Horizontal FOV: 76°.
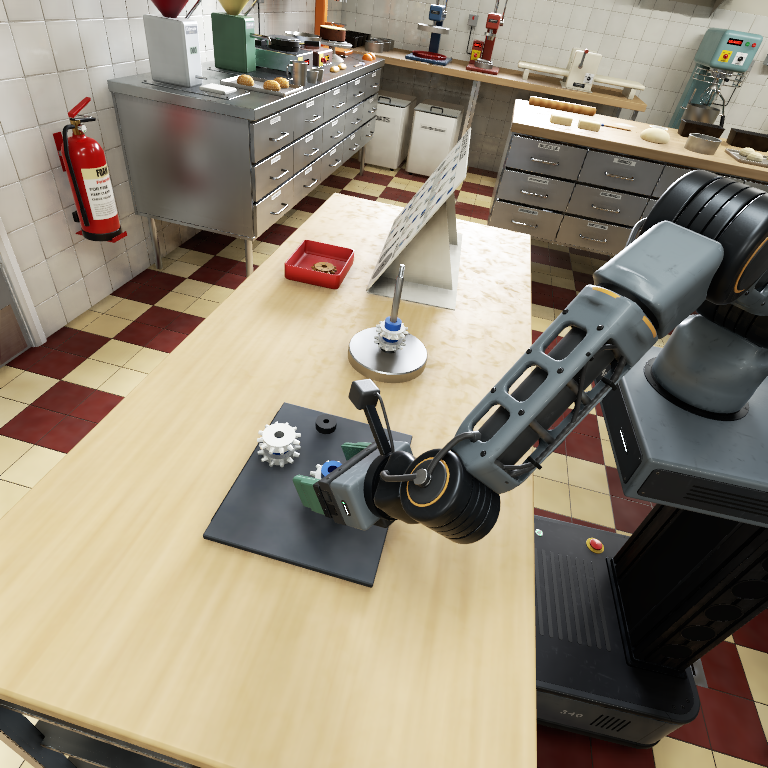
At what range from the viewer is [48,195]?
6.252 feet

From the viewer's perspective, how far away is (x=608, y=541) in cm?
134.0

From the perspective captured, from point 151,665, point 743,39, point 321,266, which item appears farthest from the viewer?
point 743,39

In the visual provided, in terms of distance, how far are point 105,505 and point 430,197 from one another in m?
0.836

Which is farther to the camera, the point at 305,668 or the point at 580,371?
the point at 305,668

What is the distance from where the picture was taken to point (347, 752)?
0.419 m

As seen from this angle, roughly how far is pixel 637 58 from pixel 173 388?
508.3cm

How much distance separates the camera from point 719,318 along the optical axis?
683mm

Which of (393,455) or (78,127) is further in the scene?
(78,127)

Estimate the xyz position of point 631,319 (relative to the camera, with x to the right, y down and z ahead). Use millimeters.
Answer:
(200, -52, 394)

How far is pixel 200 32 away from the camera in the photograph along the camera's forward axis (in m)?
2.566

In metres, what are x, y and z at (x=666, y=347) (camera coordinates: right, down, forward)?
(0.440, -0.057, 0.759)

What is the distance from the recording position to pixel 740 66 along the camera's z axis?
11.910 feet

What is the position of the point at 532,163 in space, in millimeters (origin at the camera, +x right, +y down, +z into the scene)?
(793, -1178, 2603)

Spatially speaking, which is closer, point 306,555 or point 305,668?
point 305,668

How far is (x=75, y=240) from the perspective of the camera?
2.092 metres

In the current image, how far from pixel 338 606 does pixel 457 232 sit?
3.603 feet

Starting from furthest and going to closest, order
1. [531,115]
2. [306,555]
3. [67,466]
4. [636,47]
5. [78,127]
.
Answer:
[636,47], [531,115], [78,127], [67,466], [306,555]

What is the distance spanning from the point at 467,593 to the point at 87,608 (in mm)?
391

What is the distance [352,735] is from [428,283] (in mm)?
854

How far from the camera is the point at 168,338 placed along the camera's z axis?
2.179 metres

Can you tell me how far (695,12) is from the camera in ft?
12.856

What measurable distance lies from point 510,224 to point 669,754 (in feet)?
8.038
